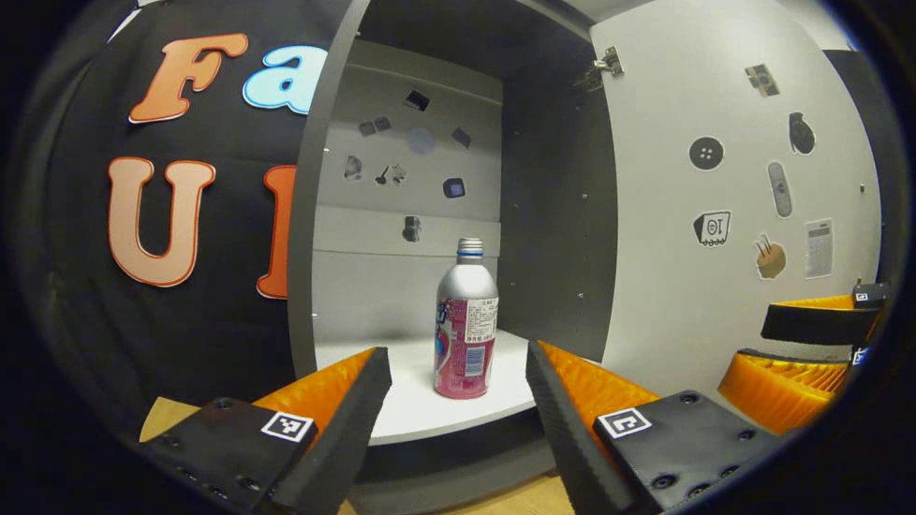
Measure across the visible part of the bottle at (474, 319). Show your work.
True size ≈ 6.1 cm
Endpoints: (436, 316), (496, 321)
Size in the image = √((496 - 436)² + (321 - 316)²) = 60 px
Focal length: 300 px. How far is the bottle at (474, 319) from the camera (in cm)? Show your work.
Distance from the camera = focal length · true size / size in the image = 300 · 6.1 / 60 = 30.5 cm
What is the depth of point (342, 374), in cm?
11.2
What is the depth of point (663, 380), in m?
0.244
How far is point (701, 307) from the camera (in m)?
0.232
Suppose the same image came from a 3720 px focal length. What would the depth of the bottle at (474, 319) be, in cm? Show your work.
Distance from the camera = focal length · true size / size in the image = 3720 · 6.1 / 60 = 378.2 cm
